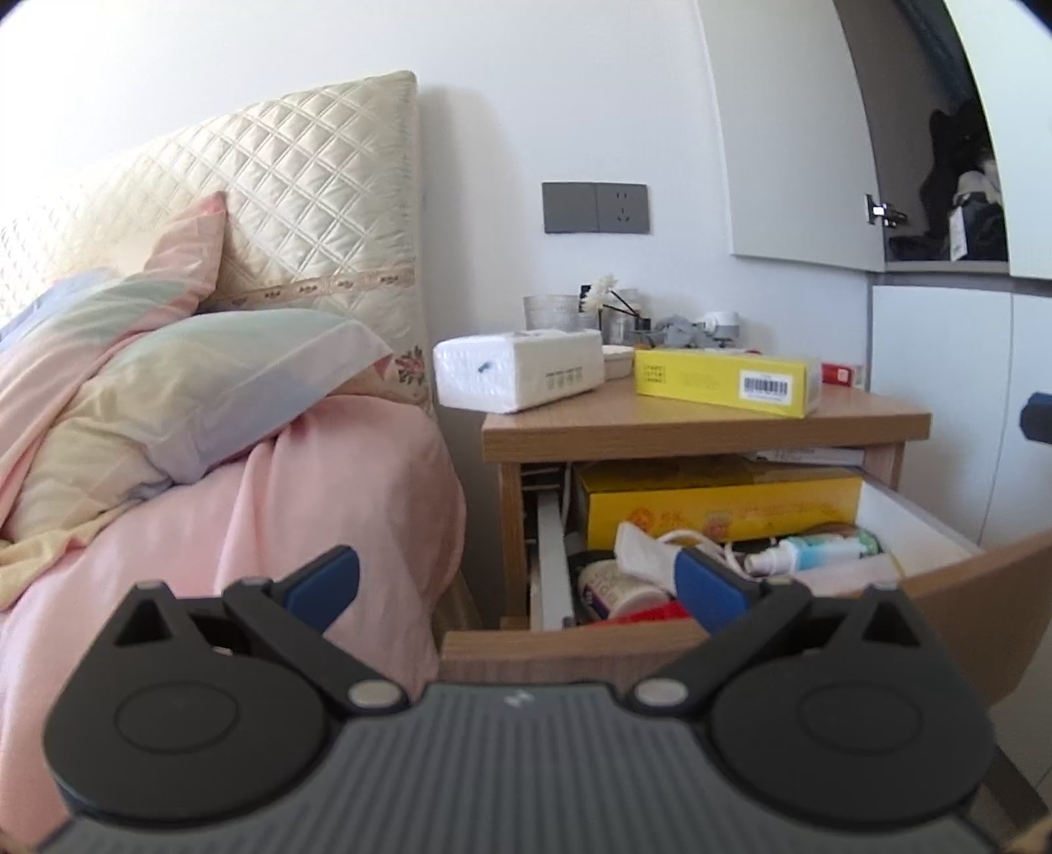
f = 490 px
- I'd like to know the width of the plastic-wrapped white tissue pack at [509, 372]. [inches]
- 2.3 inches
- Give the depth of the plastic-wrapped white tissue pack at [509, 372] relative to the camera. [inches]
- 14.2 inches
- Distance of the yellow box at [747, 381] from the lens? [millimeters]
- 351 millimeters
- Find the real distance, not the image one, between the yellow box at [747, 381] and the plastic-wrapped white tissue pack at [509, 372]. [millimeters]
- 185 millimeters
